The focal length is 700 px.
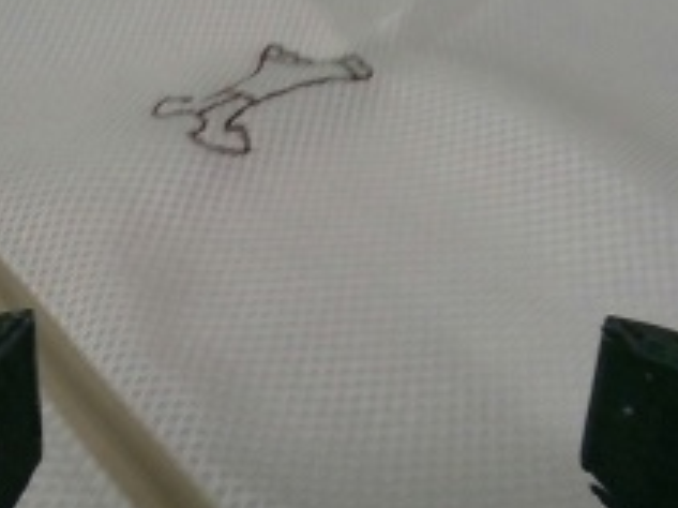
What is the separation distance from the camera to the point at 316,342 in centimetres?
18.6

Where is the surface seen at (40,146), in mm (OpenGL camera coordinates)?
(-104, 38, -233)

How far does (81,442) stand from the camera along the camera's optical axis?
16.3 cm

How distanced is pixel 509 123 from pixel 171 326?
12.9cm

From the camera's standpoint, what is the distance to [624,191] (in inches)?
8.81

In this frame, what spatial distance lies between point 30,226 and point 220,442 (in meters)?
0.096

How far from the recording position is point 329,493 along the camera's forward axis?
0.528ft

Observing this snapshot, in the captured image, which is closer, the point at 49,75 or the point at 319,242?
the point at 319,242

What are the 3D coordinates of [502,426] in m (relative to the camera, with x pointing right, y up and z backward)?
(0.039, -0.042, -0.172)

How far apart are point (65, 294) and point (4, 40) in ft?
0.455

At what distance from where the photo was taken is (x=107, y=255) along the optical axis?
0.667ft

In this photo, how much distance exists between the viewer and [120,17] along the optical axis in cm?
28.6

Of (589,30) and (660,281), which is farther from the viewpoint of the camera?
(589,30)

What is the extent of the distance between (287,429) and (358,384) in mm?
21

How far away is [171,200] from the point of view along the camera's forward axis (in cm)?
21.9

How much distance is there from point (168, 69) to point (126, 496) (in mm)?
171

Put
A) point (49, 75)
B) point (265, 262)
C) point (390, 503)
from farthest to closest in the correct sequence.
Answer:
point (49, 75) > point (265, 262) > point (390, 503)

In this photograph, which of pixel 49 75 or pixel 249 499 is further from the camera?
pixel 49 75

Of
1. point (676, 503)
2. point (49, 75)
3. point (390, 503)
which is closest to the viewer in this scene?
point (676, 503)

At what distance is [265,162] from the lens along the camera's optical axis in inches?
8.96

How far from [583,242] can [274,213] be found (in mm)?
90

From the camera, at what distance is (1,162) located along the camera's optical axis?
227 millimetres

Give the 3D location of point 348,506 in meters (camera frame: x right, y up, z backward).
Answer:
(0.002, -0.058, -0.159)
